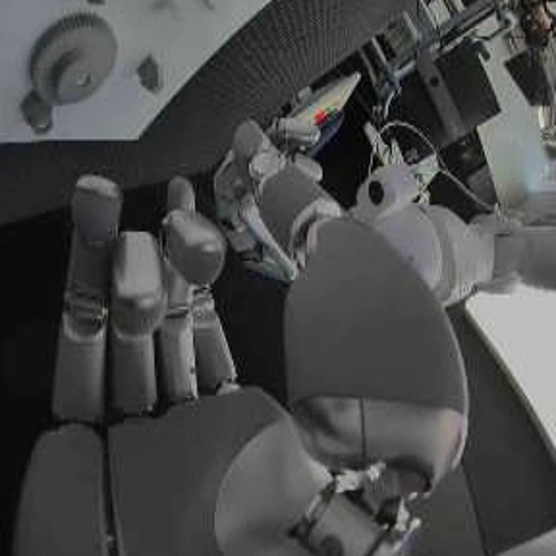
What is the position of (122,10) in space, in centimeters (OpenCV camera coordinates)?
(-9.6, -13.7, 10.9)

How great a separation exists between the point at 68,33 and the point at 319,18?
1.096 feet

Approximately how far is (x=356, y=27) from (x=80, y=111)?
0.48 metres

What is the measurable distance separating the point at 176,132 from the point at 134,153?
0.241ft

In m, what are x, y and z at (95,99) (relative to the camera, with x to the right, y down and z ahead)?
(-0.153, -0.120, 0.162)

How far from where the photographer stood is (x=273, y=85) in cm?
44.0

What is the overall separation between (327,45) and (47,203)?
0.50m

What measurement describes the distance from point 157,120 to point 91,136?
0.10 m

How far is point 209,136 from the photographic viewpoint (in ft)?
1.52

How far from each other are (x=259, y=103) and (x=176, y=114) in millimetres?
229

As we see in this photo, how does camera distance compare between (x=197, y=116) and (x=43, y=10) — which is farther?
(x=197, y=116)

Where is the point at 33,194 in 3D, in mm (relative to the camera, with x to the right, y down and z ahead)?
(-268, -68, 197)

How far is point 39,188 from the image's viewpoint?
0.20 m

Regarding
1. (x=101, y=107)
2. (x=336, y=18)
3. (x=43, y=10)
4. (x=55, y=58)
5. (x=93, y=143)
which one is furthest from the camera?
(x=336, y=18)

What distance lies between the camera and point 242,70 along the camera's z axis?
0.31 meters

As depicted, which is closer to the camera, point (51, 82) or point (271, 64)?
point (51, 82)

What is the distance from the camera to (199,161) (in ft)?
1.89

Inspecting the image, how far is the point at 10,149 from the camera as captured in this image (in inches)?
4.92

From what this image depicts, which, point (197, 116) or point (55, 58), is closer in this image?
point (55, 58)

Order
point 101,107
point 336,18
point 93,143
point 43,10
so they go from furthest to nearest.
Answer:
1. point 336,18
2. point 93,143
3. point 101,107
4. point 43,10

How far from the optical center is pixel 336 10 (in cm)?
29.6

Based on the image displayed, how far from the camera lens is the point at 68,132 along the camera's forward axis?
0.551 feet

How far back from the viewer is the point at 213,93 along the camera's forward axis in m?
0.32
